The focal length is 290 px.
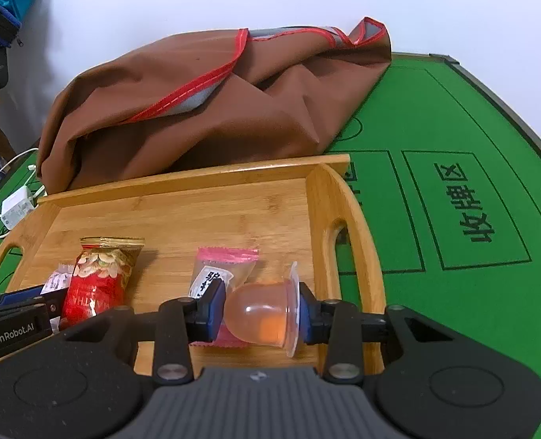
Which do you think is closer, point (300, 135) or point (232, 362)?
point (232, 362)

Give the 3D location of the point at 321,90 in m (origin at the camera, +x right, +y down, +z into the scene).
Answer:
(0.060, -0.149, 0.315)

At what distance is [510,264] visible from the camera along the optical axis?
7.23 inches

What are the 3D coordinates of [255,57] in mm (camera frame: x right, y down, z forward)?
(-16, -188, 305)

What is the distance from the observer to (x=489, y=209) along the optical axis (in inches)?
8.90

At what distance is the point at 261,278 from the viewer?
0.204m

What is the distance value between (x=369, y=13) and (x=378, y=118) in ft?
1.219

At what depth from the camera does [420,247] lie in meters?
0.213

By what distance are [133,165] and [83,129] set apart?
0.224 ft

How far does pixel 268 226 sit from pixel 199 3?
608 mm

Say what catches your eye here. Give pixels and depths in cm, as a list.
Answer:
- white wall [223,0]: 52.7 cm

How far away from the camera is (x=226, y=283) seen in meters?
0.158

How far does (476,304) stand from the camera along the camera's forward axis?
17.0 cm

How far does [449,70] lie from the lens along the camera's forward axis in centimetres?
48.7

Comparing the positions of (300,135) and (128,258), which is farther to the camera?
(300,135)

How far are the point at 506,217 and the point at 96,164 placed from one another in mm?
429

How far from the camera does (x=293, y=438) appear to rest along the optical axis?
0.039 m

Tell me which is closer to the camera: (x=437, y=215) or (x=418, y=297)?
(x=418, y=297)
